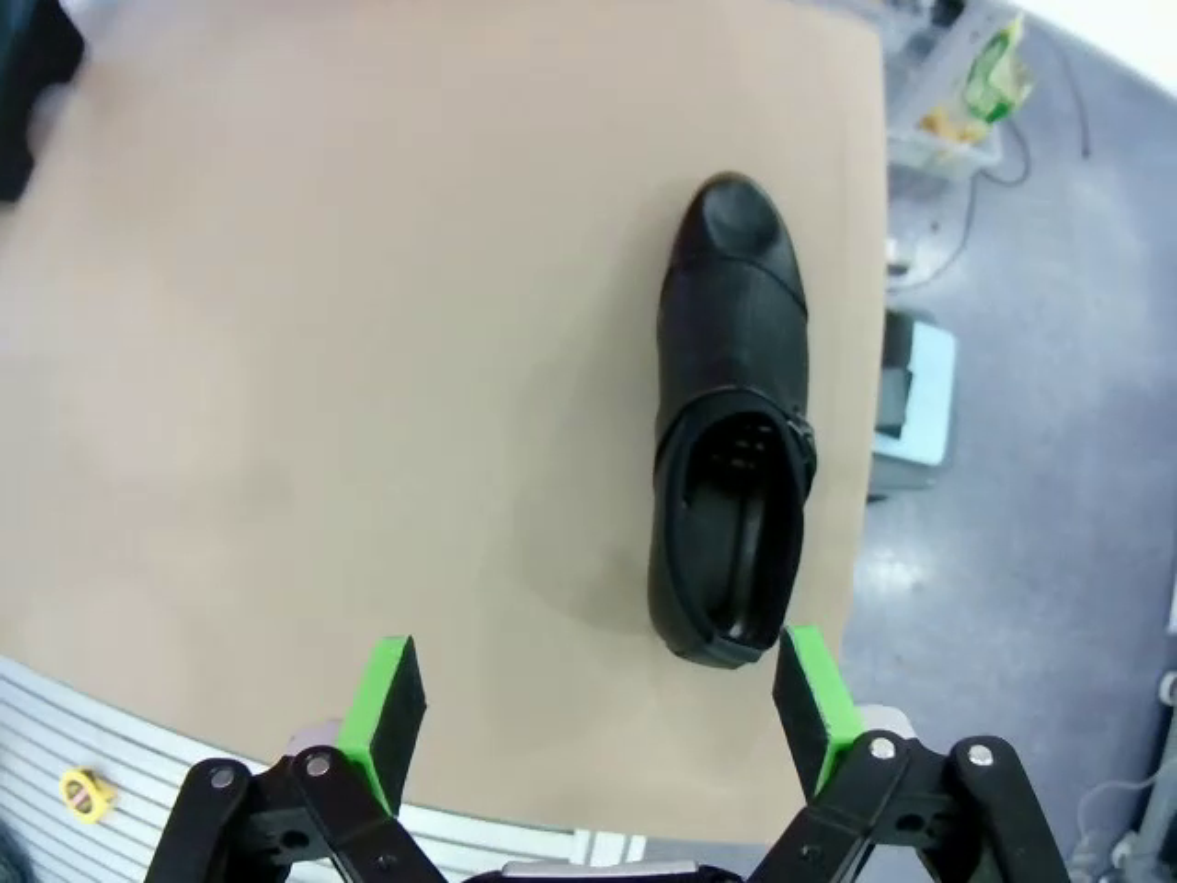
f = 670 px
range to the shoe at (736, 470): 32 cm.
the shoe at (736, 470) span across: 7 cm.
